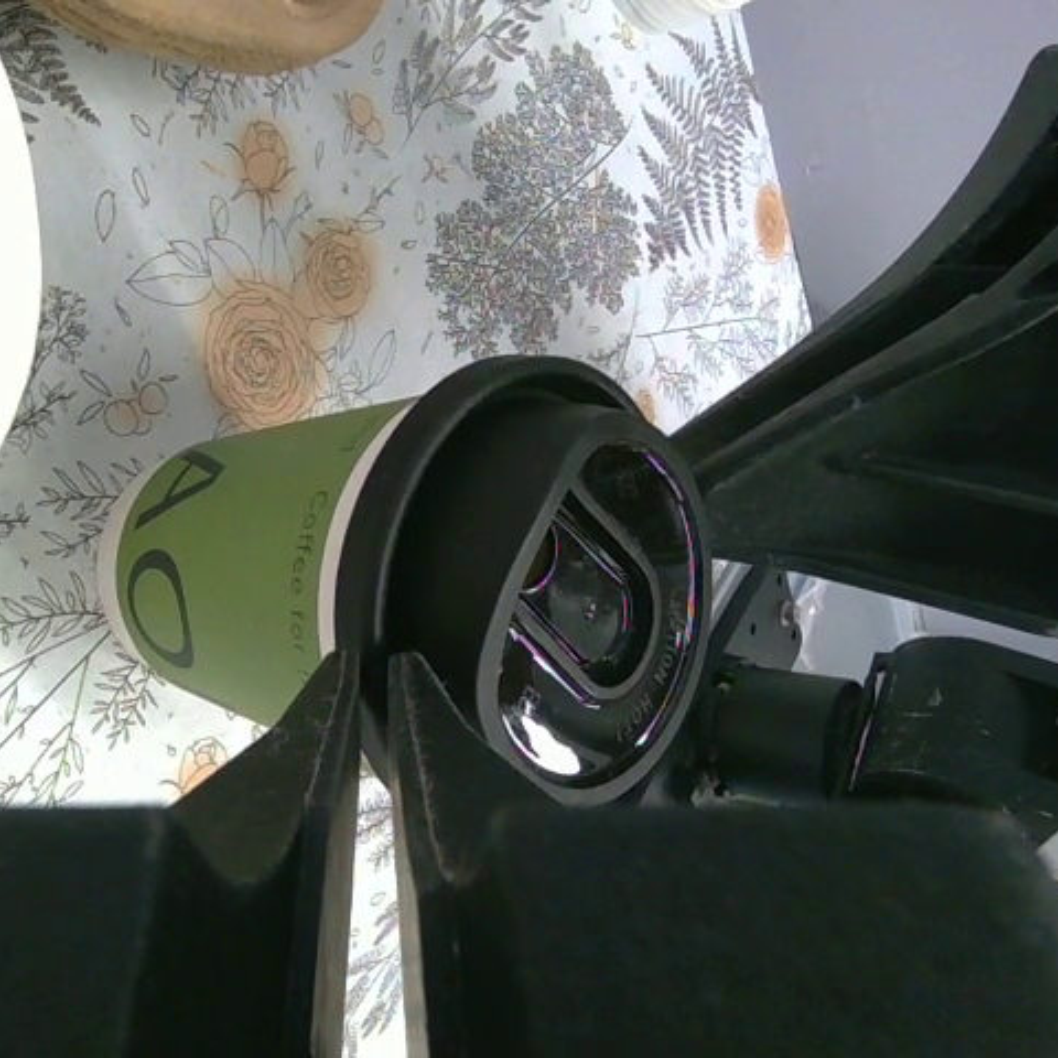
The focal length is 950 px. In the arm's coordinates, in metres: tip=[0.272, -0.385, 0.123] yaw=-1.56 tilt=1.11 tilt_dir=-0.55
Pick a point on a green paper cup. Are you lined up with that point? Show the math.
Green paper cup: pixel (225, 523)
Going straight down, the gripper lands at: (366, 657)
Error right in the image ~ 0.006 m (as if seen from straight overhead; perspective puts the point's pixel left of the landing spot)
Error up in the image ~ 0.021 m
Image right, in the arm's axes = (cos(yaw), sin(yaw)) = (cos(-1.56), sin(-1.56)) = (0.011, -1.000)
Image up, in the arm's axes = (-sin(yaw), cos(yaw)) = (1.000, 0.011)
Move = error right * image right + error up * image up = 0.006 * (0.011, -1.000) + 0.021 * (1.000, 0.011) = (0.021, -0.006) m
Target = tip + move = (0.272, -0.385) + (0.021, -0.006) = (0.293, -0.391) m
Distance to move = sqrt(0.021**2 + (-0.006)**2) = 0.022 m
Lined up (within 0.02 m)? 0.022 >= 0.02, so no
